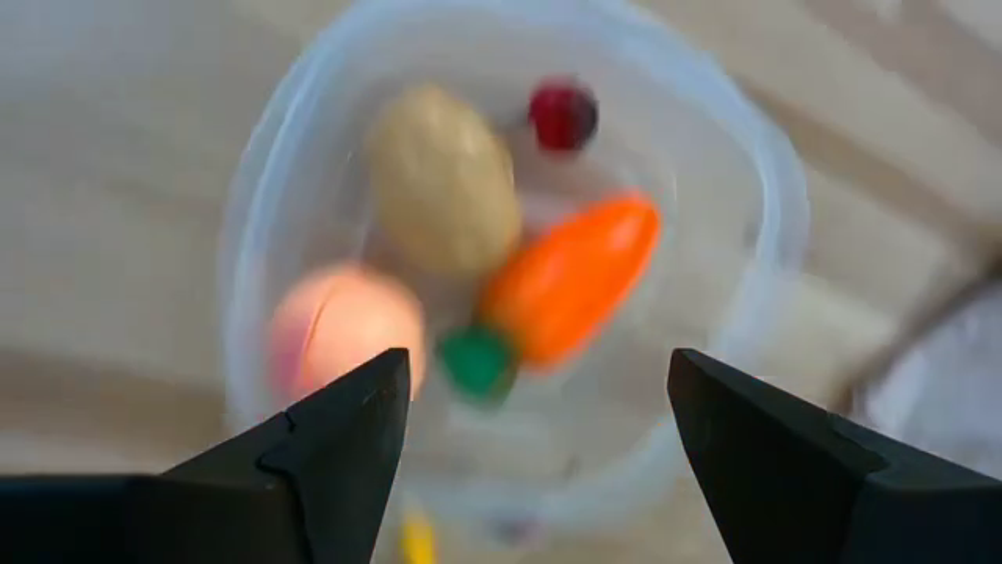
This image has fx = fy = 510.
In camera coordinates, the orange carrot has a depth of 16.3 cm.
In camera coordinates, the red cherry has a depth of 15.9 cm.
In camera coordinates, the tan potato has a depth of 13.8 cm.
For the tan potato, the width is 4.5 cm.
